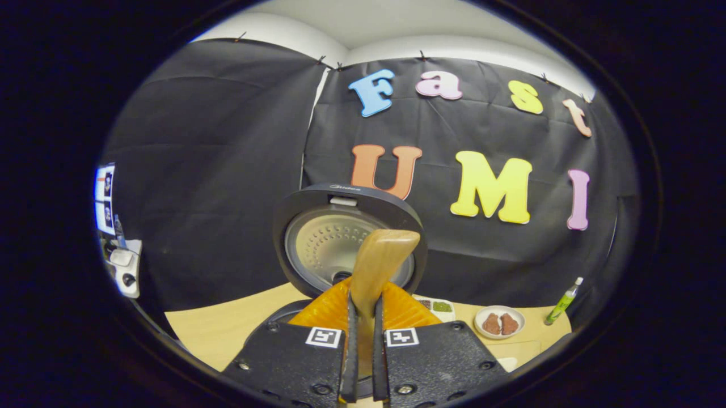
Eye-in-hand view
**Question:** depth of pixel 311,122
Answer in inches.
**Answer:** 33.7

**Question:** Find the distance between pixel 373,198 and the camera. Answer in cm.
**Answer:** 15.9

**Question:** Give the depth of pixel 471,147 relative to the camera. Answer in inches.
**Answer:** 24.2

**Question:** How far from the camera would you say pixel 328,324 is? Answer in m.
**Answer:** 0.075

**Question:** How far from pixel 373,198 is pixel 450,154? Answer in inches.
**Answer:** 25.7

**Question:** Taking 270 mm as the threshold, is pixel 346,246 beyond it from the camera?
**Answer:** no

